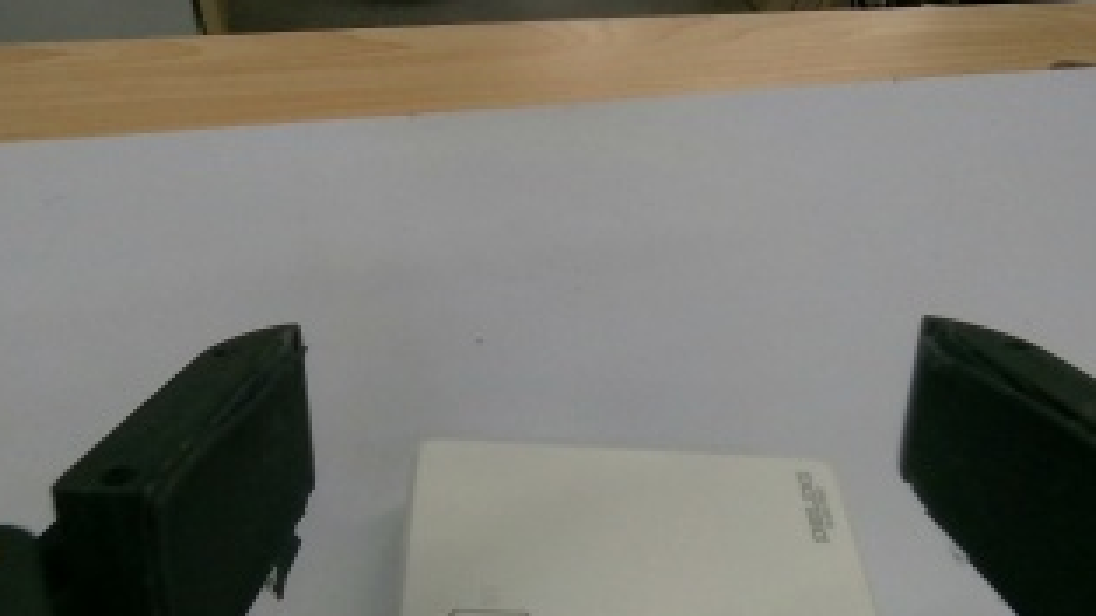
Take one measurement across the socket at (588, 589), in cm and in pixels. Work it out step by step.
Actual size: about 8.3 cm
Edges: (404, 589), (866, 589)
Apparent size = 866 - 404 = 462 px
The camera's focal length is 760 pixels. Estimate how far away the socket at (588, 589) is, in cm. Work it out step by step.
Distance = focal length * actual size / apparent size = 760 * 8.3 / 462 = 13.7 cm
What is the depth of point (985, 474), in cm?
8.4
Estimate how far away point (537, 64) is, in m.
0.33
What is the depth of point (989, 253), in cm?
24.4
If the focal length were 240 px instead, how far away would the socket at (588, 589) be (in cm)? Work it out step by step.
Distance = focal length * actual size / apparent size = 240 * 8.3 / 462 = 4.3 cm
